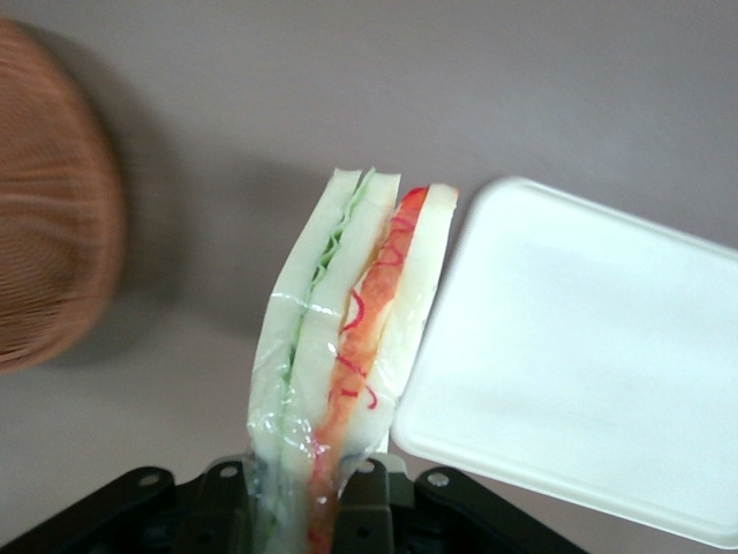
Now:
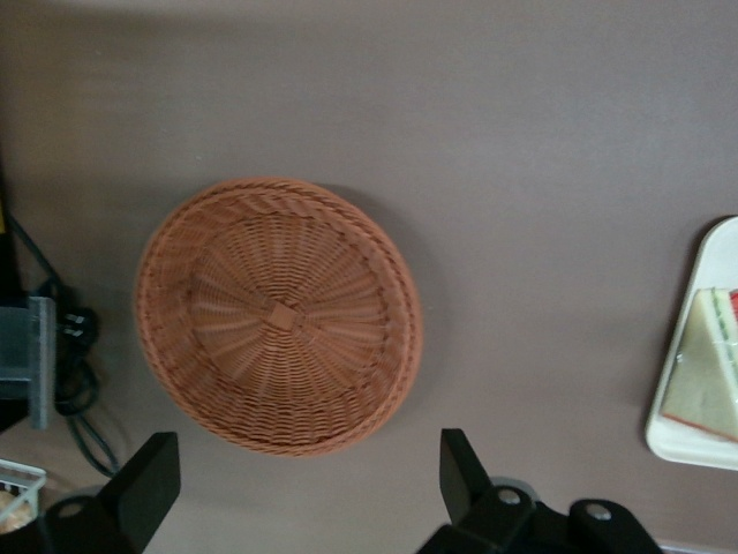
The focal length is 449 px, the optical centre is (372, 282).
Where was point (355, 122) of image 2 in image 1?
out of view
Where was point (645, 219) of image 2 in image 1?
[418, 167]
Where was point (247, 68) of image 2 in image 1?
out of view
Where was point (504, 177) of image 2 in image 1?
[261, 75]
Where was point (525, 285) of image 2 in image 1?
[275, 219]
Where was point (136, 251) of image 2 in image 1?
out of view
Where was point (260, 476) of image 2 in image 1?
out of view
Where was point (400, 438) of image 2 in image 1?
[118, 379]
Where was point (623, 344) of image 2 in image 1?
hidden
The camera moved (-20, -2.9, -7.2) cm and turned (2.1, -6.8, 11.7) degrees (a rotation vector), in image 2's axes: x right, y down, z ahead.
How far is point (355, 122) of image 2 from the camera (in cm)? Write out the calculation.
In image 1: out of view, so can't triangulate
Depth by eye ≈ 43.2 cm
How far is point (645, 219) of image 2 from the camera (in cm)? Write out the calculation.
In image 1: (418, 167)
Lens distortion: small
With the camera's turn undone = (418, 167) rotated by (-2.1, 6.8, -11.7) degrees = (449, 170)
Parallax in x = 449 - 645 = -196 px
Pixels from centre = 449 - 372 = 77 px
Depth = (focal length * move right - pixels from centre * move ahead) / parallax = (449 * (-20) - 77 * (-7.2)) / (-196) = (-8980 - (-554.4)) / (-196) = -8425.6 / (-196) = 43.0 cm
